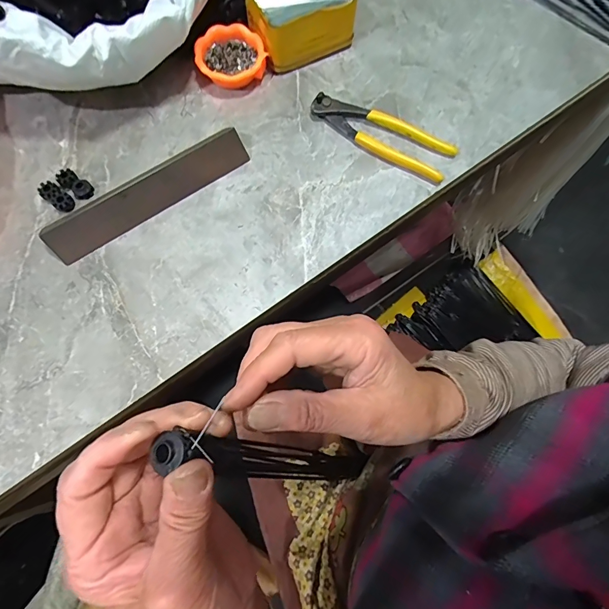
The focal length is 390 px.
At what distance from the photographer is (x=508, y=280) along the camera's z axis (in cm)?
122.5

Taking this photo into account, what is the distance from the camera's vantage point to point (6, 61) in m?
0.351

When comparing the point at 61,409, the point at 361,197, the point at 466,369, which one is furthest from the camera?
the point at 361,197

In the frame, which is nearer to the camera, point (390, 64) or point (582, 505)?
point (582, 505)

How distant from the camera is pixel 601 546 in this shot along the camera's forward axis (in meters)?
0.174

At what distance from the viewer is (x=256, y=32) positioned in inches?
18.14

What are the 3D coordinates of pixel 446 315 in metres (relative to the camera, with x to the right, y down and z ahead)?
(0.408, 0.033, 1.130)

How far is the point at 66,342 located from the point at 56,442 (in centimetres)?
8.9

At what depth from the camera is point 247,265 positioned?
0.401 m

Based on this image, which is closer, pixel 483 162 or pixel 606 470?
pixel 606 470

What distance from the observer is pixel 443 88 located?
0.479 meters

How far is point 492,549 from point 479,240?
0.960m

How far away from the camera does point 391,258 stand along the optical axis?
1.308 meters

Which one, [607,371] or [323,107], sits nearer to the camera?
[607,371]

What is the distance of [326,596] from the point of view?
41.2 cm

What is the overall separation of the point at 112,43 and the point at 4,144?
0.183m

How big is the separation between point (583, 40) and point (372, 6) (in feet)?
0.898

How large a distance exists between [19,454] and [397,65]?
581 mm

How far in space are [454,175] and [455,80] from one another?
0.142m

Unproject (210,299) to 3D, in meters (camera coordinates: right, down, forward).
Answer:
(-0.093, -0.005, 0.387)

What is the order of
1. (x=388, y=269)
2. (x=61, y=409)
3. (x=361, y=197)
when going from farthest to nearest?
(x=388, y=269)
(x=361, y=197)
(x=61, y=409)

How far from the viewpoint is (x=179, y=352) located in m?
0.371

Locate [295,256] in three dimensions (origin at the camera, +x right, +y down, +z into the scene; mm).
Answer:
(-9, -49, 402)
